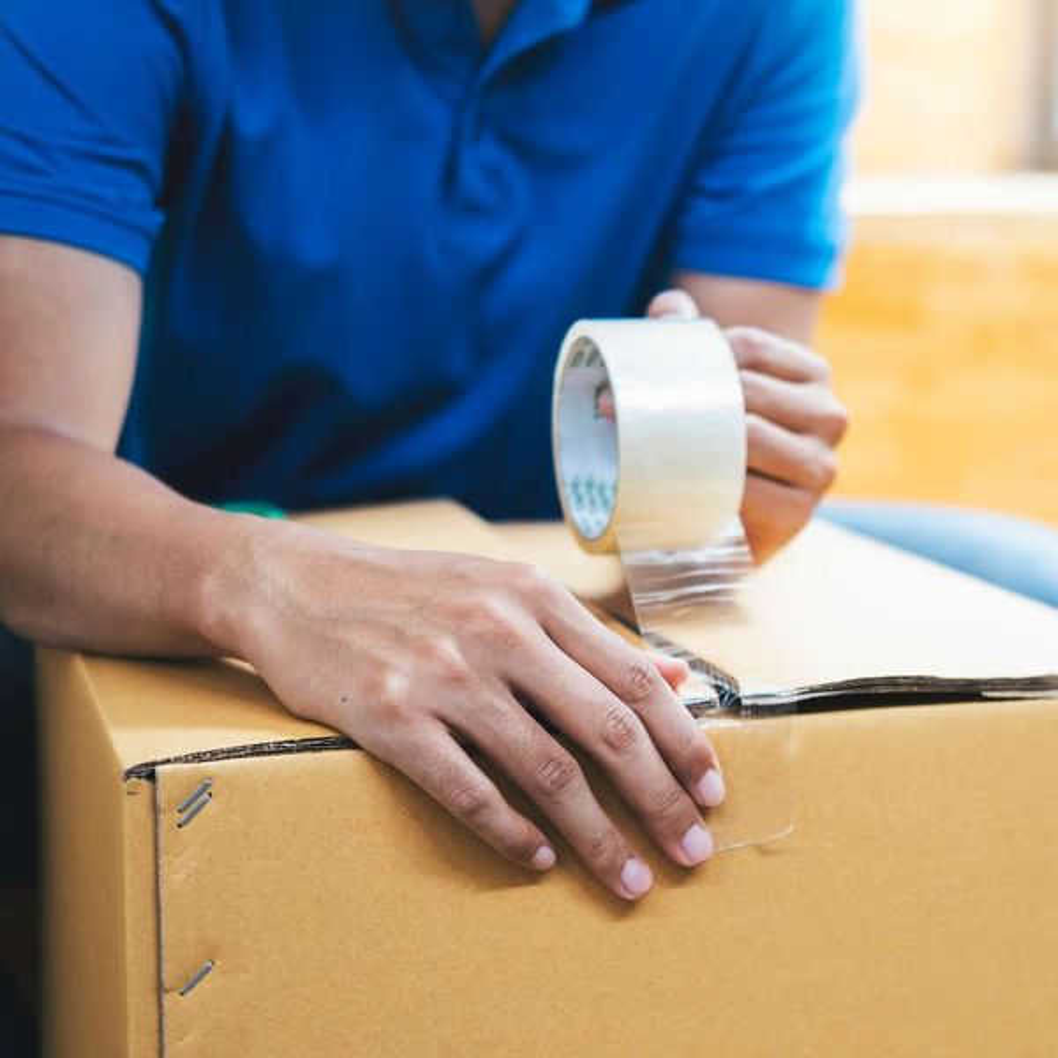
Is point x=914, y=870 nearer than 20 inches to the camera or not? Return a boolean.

false

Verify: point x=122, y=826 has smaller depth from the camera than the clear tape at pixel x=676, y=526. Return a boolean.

true

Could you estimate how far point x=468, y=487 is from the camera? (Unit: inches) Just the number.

46.5

